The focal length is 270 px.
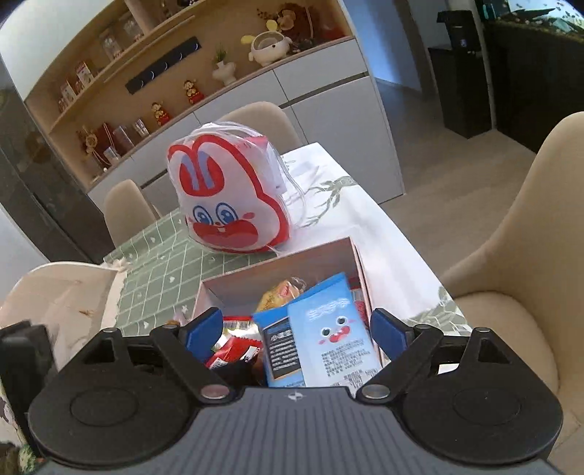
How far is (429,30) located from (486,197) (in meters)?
1.854

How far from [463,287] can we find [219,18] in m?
1.614

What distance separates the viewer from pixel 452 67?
1361 mm

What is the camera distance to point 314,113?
3.976 feet

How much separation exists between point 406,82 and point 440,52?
4.306ft

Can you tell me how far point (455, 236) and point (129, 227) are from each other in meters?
1.577

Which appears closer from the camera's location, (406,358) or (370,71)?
(406,358)

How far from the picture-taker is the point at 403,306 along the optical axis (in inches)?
10.32

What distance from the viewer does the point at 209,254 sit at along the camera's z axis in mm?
498

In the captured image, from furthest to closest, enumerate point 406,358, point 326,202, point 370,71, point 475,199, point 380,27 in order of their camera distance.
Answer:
point 380,27
point 475,199
point 370,71
point 326,202
point 406,358

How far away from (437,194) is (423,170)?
275 mm

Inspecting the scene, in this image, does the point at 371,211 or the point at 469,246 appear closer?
the point at 371,211

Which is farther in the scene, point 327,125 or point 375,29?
point 375,29

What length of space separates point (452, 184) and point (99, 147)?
2.198m

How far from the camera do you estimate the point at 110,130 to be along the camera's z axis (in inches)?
50.64

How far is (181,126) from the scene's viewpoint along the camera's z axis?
1.163 metres

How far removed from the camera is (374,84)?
3.732 ft

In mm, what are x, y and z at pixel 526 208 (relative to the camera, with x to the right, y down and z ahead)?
(433, -72, 371)

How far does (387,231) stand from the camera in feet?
1.119

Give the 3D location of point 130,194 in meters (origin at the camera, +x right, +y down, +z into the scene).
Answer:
(-0.729, -0.232, 1.024)

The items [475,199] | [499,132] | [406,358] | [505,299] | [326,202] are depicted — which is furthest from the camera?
[499,132]

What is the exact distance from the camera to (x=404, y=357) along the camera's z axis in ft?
0.228

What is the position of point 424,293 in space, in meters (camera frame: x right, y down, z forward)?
(0.133, 0.048, 0.259)
